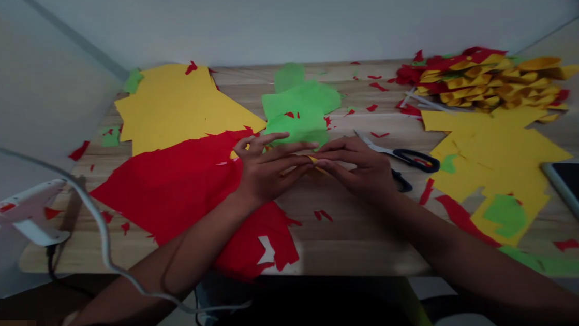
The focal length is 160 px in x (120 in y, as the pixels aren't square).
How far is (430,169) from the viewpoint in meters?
0.315

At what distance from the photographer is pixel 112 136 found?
1.041 feet

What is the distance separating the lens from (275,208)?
28.0 cm

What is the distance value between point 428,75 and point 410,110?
0.386 ft

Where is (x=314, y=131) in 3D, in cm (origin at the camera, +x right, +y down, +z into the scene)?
(4.8, -8.3, 31.8)

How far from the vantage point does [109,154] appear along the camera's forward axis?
30.9 cm

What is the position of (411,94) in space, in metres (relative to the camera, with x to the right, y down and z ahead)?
(0.273, -0.207, 0.377)

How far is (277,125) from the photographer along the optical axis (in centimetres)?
32.8

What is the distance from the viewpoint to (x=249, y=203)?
0.213 metres

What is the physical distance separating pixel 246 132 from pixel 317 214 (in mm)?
238

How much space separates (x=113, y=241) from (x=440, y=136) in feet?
2.089

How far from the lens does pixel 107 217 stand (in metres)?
0.263

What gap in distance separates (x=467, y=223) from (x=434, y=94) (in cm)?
33.9

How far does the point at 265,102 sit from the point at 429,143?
1.108ft

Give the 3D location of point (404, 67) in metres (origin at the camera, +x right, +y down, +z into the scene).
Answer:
(0.278, -0.311, 0.398)

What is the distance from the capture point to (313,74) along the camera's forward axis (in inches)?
15.56

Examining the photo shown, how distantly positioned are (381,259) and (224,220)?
0.237 metres

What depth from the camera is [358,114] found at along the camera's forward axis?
360mm
